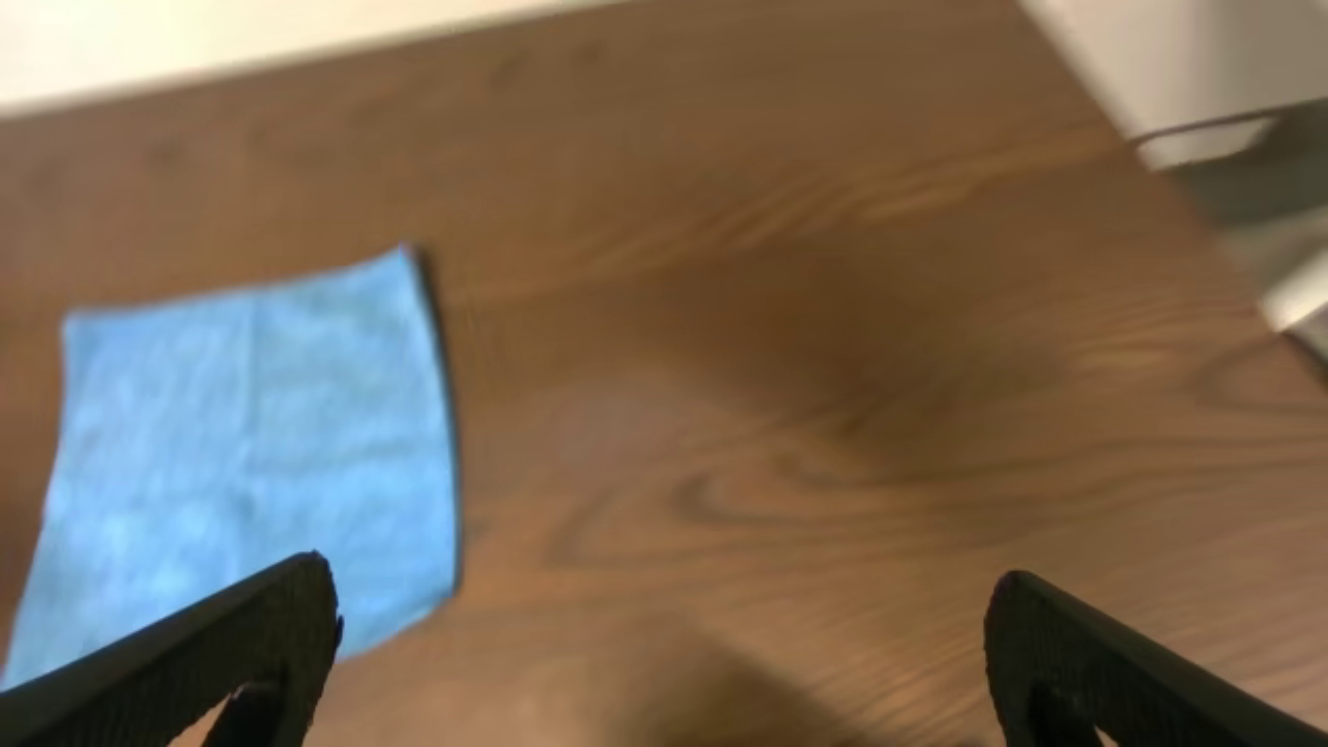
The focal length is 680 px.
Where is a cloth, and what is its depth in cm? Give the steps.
Location: (256, 424)
Edges: (51, 482), (451, 445)
Apparent size = sqrt((451 - 51)^2 + (482 - 445)^2) = 402 px
Physical size ≈ 30.4 cm
Distance = focal length * physical size / apparent size = 680 * 30.4 / 402 = 51.4 cm
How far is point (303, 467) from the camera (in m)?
0.496
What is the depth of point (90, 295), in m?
0.581
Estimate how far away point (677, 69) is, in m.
0.681
